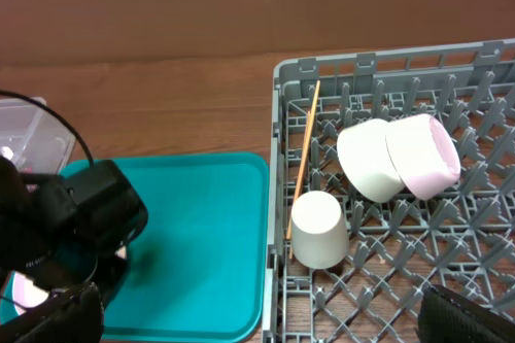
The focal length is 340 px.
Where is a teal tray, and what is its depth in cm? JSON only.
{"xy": [187, 299], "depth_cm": 48.0}
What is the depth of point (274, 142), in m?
0.476
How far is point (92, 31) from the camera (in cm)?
75.4
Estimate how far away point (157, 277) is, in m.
0.505
